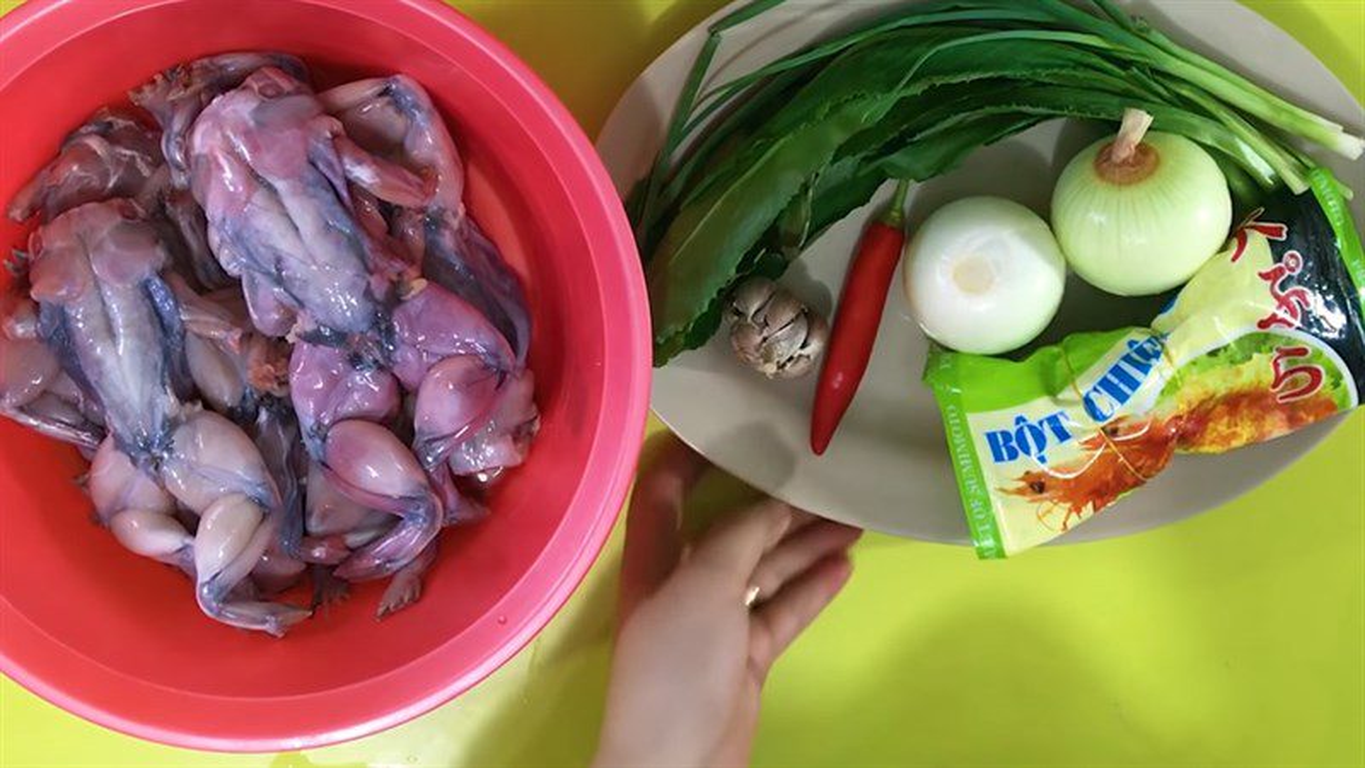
Is the breadth of the green leaf located at (736, 221) smaller than 4 centimetres?
A: Yes
B: No
A: Yes
How long do you think the red chili pepper is?
A: 4.7 centimetres
B: 12.3 centimetres
C: 7.6 centimetres
D: 2.9 centimetres
B: 12.3 centimetres
What's the actual width across the white onion located at (1140, 210)?
A: 7.1 centimetres
B: 10.6 centimetres
A: 7.1 centimetres
2.5 centimetres wide hole, the garlic bulb pass or not
A: No
B: Yes
A: No
What gripper opening do I need for the red chili pepper?
A: 9.4 centimetres
B: 4.3 centimetres
C: 2.0 centimetres
D: 0.9 centimetres
C: 2.0 centimetres
Could you estimate how far the red chili pepper is from the camera?
A: 142.4 centimetres
B: 298.3 centimetres
C: 68.0 centimetres
C: 68.0 centimetres
